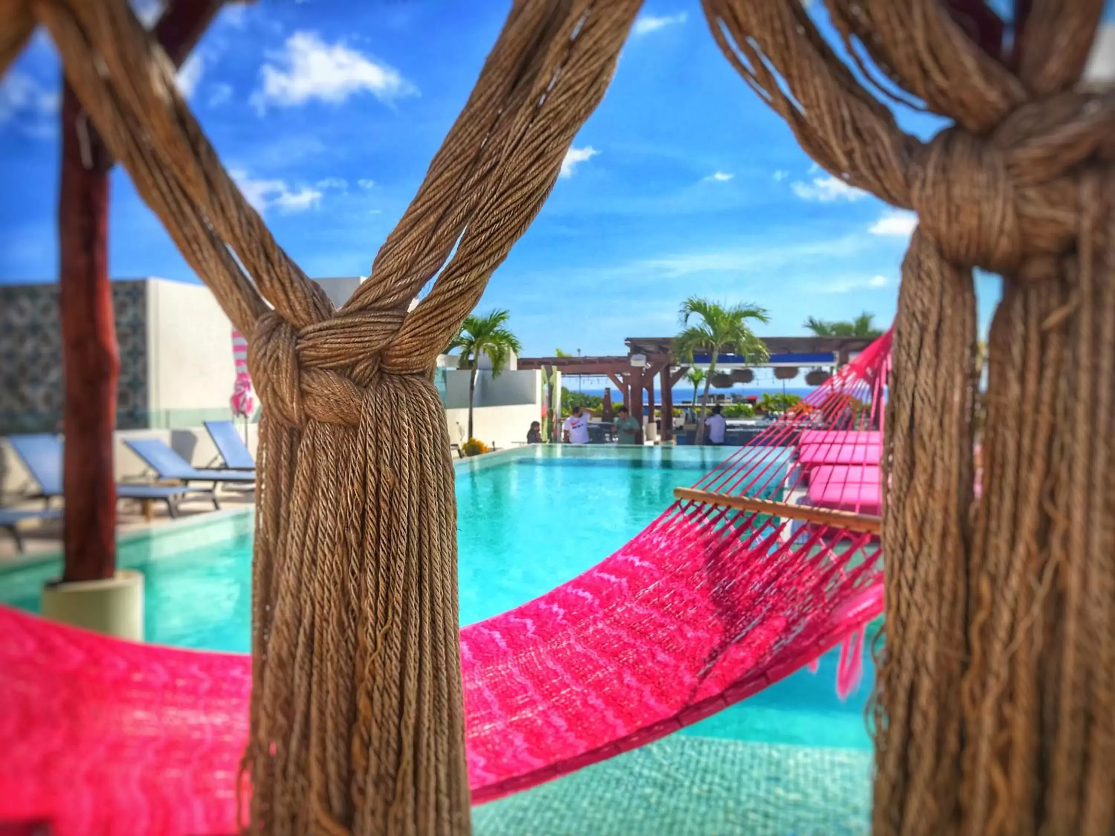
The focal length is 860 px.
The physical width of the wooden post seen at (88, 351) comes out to 0.25 meters.
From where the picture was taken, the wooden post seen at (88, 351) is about 4.19 meters away.
